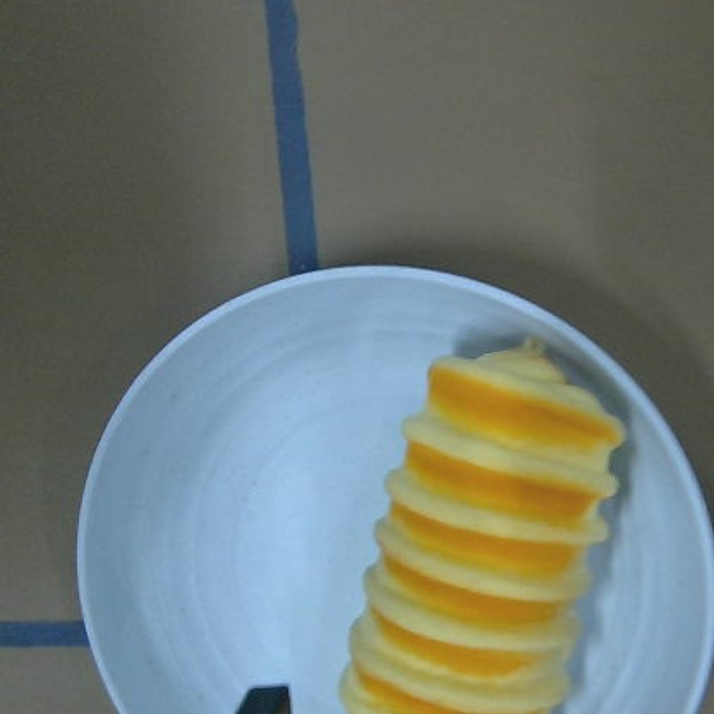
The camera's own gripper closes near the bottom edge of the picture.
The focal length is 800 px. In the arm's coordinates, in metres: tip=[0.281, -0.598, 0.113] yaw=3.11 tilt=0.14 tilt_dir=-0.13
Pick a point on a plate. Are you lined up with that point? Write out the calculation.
Plate: at (232, 502)
Where the gripper would land: (545, 598)
Offset right in the picture ≈ -0.109 m
Offset up in the picture ≈ 0.019 m
Picture right, in the arm's axes = (cos(yaw), sin(yaw)) = (cos(3.11), sin(3.11)) = (-1.000, 0.032)
Picture up, in the arm's axes = (-sin(yaw), cos(yaw)) = (-0.032, -1.000)
Move = offset right · picture right + offset up · picture up = -0.109 · (-1.000, 0.032) + 0.019 · (-0.032, -1.000) = (0.108, -0.022) m
New position = tip + move = (0.281, -0.598) + (0.108, -0.022) = (0.389, -0.620) m
Length of the move = √(0.108² + (-0.022)²) = 0.110 m
Lined up (within 0.02 m)? 0.110 ≥ 0.02, so no
